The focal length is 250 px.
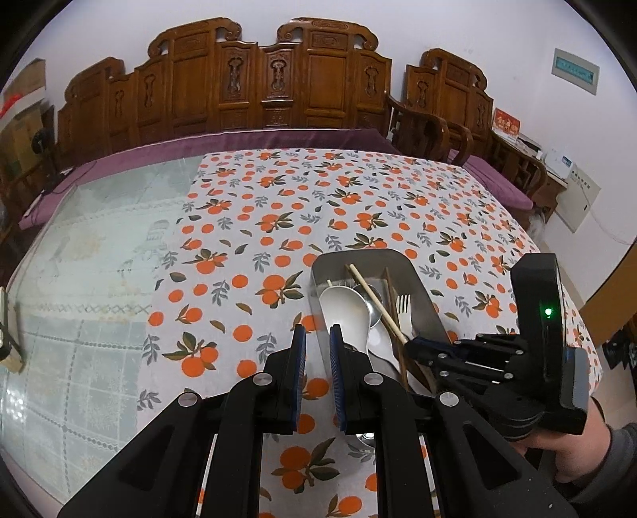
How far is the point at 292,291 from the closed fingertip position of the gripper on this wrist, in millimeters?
175

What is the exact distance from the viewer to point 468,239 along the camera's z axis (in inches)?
16.57

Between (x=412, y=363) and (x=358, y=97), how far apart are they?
1.292 metres

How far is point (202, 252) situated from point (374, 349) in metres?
0.270

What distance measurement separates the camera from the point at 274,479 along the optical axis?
0.160 m

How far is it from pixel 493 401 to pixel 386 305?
0.629 ft

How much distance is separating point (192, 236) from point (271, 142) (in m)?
0.749

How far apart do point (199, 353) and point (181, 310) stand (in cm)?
6.4

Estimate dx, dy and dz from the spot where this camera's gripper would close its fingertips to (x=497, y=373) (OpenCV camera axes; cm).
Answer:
(13.0, 3.9, 0.0)

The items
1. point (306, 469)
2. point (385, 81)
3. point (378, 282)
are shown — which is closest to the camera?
point (306, 469)

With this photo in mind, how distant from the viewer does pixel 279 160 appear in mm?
550

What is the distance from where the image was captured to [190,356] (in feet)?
0.757

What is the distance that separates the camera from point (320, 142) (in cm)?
94.3

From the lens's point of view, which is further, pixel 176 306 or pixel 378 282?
pixel 378 282

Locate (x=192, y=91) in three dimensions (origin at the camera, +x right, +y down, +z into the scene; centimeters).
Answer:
(-64.1, -91.5, 86.8)

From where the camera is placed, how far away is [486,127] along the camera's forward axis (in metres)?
1.149

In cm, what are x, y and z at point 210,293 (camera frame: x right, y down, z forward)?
(-13.6, 2.7, 28.7)

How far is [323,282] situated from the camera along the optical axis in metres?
0.298

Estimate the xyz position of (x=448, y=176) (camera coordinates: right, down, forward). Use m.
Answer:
(0.392, -0.284, 0.622)

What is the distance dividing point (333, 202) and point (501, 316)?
35.3cm

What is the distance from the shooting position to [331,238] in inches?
14.72

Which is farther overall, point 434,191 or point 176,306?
point 434,191

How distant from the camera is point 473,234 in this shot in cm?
43.5

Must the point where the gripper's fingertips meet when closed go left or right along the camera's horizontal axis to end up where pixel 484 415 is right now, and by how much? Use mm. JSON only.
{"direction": "right", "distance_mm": 104}

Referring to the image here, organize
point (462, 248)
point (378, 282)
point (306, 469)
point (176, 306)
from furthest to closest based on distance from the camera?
point (462, 248) → point (378, 282) → point (176, 306) → point (306, 469)

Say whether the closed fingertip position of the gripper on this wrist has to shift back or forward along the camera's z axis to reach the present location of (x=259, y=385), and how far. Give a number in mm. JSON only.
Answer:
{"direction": "back", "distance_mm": 55}

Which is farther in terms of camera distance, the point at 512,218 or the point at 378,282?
the point at 512,218
